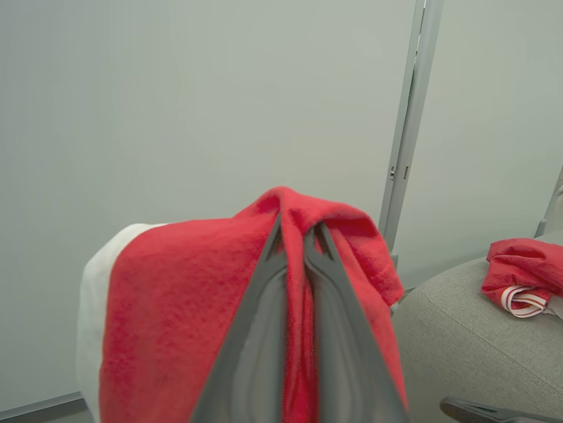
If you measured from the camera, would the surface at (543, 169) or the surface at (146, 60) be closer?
That's the surface at (146, 60).

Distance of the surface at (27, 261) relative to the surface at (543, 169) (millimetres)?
Roughly 1575mm.

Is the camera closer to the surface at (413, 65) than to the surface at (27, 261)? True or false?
false

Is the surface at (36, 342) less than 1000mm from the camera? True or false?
true

